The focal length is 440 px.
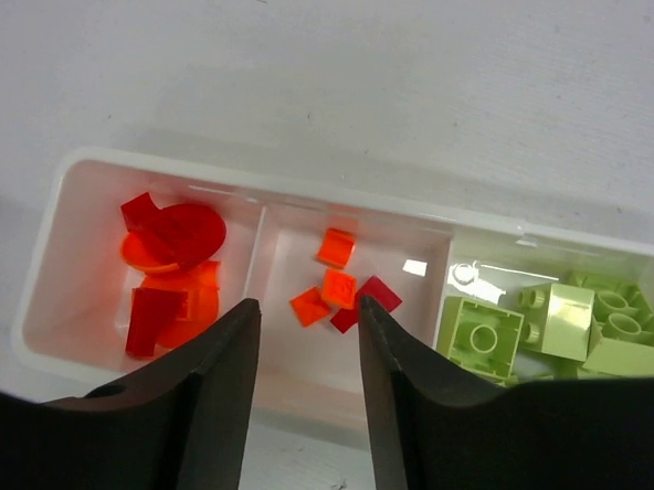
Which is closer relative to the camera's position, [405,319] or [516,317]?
[516,317]

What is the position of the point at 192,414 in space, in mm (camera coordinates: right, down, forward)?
(-22, 28, 72)

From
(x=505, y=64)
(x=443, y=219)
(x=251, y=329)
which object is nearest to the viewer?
(x=251, y=329)

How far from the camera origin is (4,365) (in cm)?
24.4

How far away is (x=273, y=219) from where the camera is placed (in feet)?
0.71

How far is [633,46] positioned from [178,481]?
0.969ft

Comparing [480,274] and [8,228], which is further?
[8,228]

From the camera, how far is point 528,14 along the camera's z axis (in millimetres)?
247

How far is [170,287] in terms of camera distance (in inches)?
8.51

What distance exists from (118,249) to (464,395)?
0.692 ft

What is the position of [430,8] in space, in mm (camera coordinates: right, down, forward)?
(60, -137, 253)

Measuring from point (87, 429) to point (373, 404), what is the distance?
6.8 cm

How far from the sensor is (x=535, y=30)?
245mm

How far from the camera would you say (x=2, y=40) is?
0.28 metres

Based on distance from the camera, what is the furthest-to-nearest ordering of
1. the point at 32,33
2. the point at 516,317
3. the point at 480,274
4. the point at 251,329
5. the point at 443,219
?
1. the point at 32,33
2. the point at 480,274
3. the point at 516,317
4. the point at 443,219
5. the point at 251,329

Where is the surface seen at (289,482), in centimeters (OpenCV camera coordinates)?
(-1.9, 12.2, 22.1)

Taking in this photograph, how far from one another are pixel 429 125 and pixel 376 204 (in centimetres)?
9.1

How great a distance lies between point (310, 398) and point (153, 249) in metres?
0.11

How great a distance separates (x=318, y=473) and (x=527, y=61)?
0.25m

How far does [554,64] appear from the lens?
0.792 feet

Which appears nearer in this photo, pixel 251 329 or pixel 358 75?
pixel 251 329

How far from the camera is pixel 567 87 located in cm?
23.9

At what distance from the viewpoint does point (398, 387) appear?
0.242 feet
